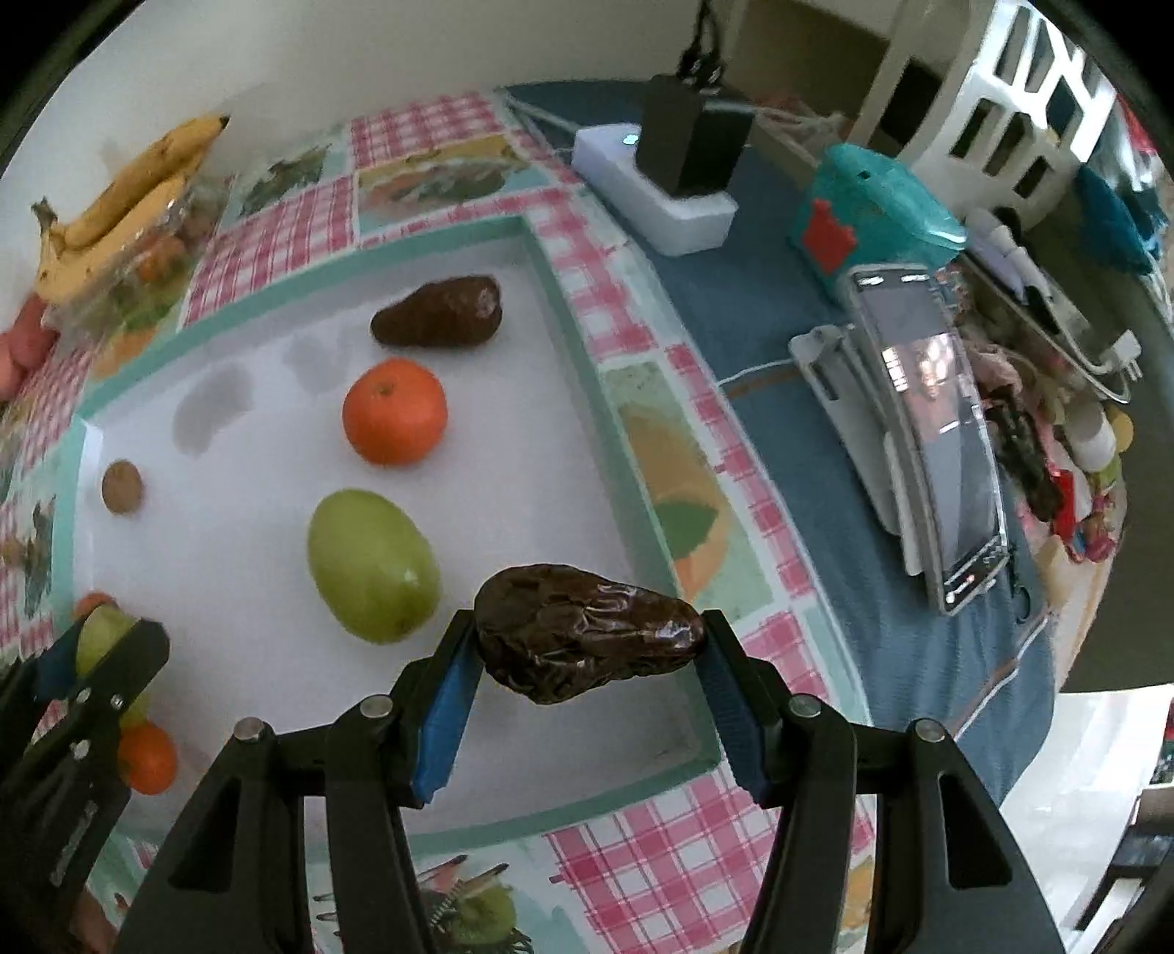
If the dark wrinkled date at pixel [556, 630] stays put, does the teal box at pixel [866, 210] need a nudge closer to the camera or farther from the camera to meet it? closer
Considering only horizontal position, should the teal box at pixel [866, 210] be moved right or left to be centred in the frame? left
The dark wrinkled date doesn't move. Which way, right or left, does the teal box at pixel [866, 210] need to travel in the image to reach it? left
